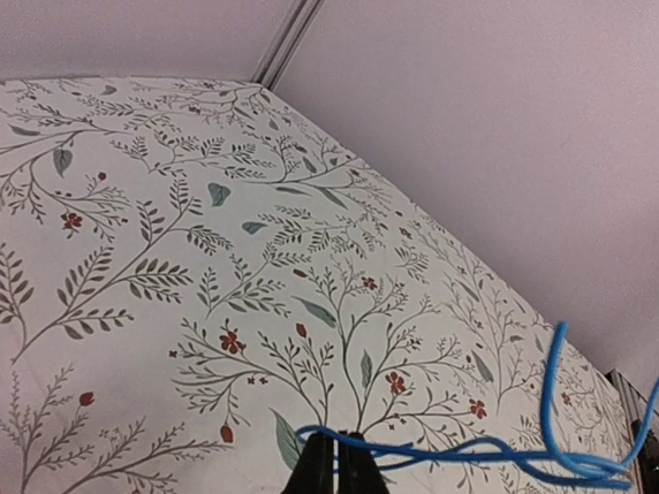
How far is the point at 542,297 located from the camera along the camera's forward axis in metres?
0.515

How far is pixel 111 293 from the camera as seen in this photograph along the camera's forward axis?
172 millimetres

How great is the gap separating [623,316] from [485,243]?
24.9 centimetres

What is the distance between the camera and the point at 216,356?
18.1 centimetres

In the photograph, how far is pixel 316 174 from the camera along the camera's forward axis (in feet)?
1.323

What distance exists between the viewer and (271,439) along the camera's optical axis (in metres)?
0.163

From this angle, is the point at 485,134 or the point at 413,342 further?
the point at 485,134

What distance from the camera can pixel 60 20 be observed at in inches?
10.52

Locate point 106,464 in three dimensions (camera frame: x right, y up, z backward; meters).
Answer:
(-0.083, -0.081, -0.115)

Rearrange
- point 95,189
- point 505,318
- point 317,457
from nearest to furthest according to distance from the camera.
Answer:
point 317,457
point 95,189
point 505,318

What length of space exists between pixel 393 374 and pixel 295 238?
12.3cm

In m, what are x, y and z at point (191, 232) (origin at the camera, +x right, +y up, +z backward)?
(-0.087, 0.009, -0.238)

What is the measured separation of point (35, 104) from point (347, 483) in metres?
0.332

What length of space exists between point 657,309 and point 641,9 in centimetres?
42.6

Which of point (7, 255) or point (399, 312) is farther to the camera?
point (399, 312)

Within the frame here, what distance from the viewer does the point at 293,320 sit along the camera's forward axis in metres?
0.228

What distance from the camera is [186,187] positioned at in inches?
10.58

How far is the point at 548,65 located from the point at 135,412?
559 mm

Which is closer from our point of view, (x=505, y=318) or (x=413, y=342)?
(x=413, y=342)

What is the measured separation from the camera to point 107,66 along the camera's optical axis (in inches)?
14.00

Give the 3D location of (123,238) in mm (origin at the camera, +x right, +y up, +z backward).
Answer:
(-116, 5, -202)

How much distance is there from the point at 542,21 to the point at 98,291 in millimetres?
562

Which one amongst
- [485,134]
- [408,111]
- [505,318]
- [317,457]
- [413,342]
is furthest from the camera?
[408,111]
